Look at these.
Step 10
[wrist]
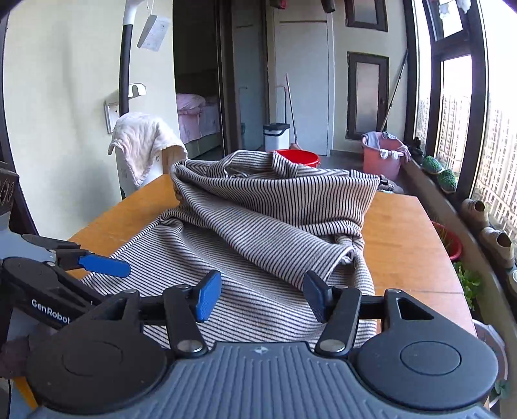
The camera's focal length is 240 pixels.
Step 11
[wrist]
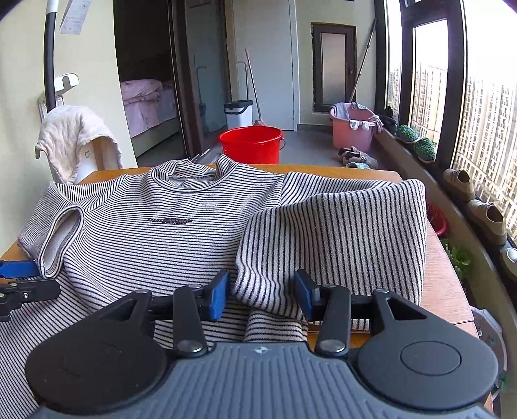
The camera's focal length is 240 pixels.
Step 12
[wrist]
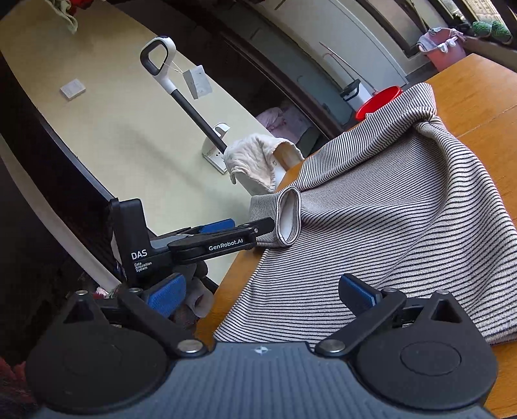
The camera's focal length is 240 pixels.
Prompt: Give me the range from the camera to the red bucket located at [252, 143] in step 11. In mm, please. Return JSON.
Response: {"estimate_mm": 1098}

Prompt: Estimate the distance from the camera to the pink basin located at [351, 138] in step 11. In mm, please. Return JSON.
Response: {"estimate_mm": 1713}

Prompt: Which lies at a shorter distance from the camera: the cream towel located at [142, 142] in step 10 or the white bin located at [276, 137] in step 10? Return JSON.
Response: {"estimate": "cream towel"}

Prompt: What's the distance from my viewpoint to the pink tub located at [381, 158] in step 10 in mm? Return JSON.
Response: {"estimate_mm": 1732}

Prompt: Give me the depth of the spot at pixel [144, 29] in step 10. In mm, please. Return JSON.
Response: {"estimate_mm": 396}

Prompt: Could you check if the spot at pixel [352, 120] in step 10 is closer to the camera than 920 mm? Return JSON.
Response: {"estimate": false}

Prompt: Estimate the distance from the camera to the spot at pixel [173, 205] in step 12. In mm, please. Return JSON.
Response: {"estimate_mm": 761}

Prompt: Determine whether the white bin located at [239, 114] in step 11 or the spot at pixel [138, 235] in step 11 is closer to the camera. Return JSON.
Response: {"estimate": "spot at pixel [138, 235] in step 11"}

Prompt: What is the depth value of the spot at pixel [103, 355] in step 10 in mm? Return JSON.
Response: {"estimate_mm": 44}

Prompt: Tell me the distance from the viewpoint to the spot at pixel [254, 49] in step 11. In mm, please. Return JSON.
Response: {"estimate_mm": 1922}

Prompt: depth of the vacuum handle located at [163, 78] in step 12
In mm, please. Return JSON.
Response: {"estimate_mm": 616}

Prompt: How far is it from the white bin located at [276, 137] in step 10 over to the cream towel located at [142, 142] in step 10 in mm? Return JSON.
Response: {"estimate_mm": 1603}

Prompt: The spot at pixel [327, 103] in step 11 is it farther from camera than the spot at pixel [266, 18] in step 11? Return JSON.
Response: {"estimate": true}

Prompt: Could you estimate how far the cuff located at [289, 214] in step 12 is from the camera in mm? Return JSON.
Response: {"estimate_mm": 357}

